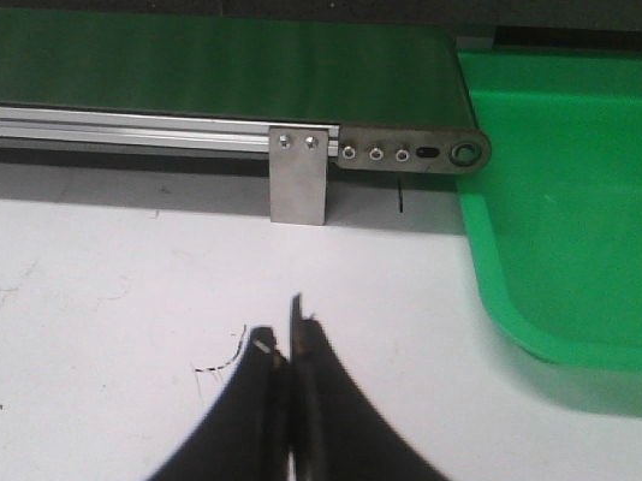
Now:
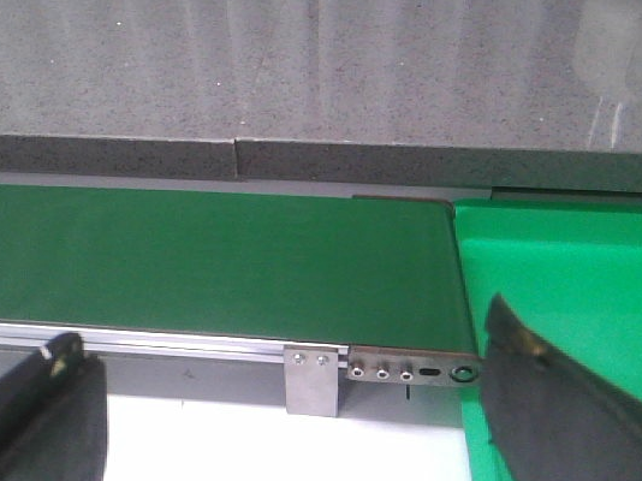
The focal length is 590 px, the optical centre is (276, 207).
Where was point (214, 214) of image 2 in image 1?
[196, 31]
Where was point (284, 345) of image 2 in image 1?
[268, 126]
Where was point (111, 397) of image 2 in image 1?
[78, 207]
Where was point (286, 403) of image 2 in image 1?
[270, 208]
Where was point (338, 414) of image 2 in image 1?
[326, 220]
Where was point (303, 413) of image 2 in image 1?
[289, 220]
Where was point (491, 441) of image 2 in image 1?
[492, 225]
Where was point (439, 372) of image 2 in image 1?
[438, 152]
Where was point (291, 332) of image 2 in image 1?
[276, 113]
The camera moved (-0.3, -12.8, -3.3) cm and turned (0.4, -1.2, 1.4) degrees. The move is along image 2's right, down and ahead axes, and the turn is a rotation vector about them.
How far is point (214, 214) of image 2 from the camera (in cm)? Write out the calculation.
Match in image 1: (196, 31)
Lens distortion: small
With the camera's turn undone = (196, 31) rotated by (-0.4, 1.2, -1.4) degrees = (204, 38)
Disparity in y = 38 − 214 = -176 px
Pixels from centre = 38 − 207 = -169 px
Depth = (focal length × move down − pixels from centre × move ahead) / disparity = (590 × (-12.8) − (-169) × (-3.3)) / (-176) = (-7552 − 557.7) / (-176) = -8109.7 / (-176) = 46.1 cm
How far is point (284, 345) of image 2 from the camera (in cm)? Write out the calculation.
Match in image 1: (268, 126)
Lens distortion: small
With the camera's turn undone = (268, 126) rotated by (-0.4, 1.2, -1.4) degrees = (278, 130)
Disparity in y = 130 − 345 = -215 px
Pixels from centre = 130 − 207 = -77 px
Depth = (focal length × move down − pixels from centre × move ahead) / disparity = (590 × (-12.8) − (-77) × (-3.3)) / (-215) = (-7552 − 254.1) / (-215) = -7806.1 / (-215) = 36.3 cm
